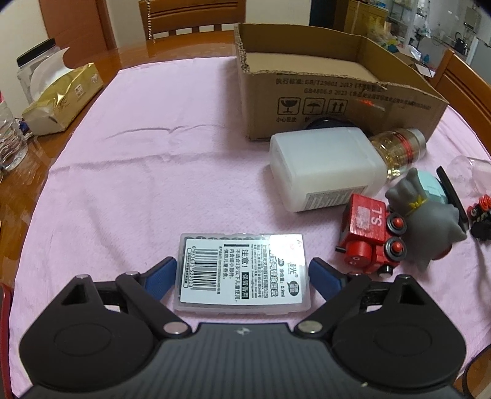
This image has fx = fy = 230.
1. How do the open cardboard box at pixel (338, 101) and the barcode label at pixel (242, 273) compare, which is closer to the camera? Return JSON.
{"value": "barcode label"}
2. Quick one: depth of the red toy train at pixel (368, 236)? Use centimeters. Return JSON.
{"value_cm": 13.8}
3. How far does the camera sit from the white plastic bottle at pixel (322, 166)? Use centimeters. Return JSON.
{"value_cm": 15.6}
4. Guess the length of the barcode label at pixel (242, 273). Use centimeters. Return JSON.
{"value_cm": 8.4}
